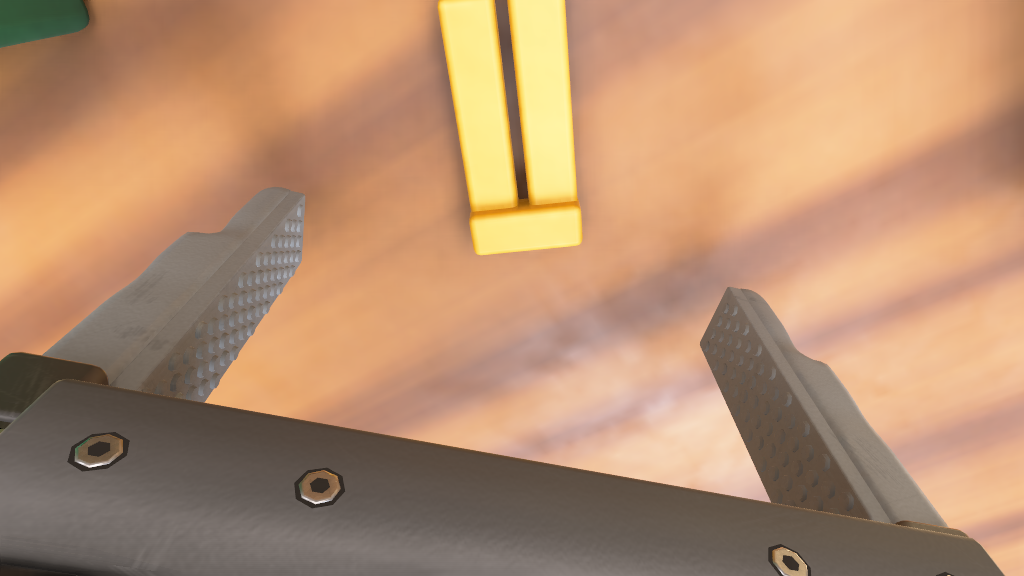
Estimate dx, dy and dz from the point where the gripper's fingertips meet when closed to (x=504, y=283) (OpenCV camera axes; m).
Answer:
(-0.003, 0.002, 0.023)

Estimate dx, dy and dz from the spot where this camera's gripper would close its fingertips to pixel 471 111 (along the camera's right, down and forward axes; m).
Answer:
(-0.011, -0.040, -0.011)

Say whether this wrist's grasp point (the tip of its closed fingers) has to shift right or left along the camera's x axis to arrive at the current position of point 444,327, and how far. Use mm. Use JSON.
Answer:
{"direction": "left", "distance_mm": 23}

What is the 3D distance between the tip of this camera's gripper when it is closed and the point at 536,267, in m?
0.021

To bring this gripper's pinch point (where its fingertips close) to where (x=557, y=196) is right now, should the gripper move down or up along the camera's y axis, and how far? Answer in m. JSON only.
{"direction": "up", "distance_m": 0.020}

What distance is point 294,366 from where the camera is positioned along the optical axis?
0.193 m

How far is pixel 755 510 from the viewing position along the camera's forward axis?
0.224 ft

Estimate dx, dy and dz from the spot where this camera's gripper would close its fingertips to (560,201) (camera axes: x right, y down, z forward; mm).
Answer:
(12, -19, 1)

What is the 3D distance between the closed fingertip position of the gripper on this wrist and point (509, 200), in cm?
2.0

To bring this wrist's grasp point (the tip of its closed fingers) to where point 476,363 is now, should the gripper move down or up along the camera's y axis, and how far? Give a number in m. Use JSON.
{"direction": "down", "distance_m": 0.029}

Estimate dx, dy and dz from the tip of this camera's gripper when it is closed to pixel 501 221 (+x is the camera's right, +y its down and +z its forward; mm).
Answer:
(-4, -14, 0)

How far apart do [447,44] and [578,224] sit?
0.180 feet

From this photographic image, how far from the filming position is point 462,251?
17.1 centimetres

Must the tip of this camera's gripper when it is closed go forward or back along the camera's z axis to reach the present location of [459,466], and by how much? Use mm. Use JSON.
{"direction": "back", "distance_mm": 89}

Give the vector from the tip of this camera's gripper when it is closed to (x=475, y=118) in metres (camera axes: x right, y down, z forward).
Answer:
(-0.010, -0.038, -0.010)

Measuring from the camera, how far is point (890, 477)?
0.325ft

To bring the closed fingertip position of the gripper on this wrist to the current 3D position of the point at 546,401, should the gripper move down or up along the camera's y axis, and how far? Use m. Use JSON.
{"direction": "down", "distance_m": 0.043}

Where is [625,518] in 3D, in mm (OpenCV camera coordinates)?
(12, 25, 63)

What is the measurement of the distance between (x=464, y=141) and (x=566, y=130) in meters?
0.026

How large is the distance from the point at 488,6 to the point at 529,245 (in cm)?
5.9
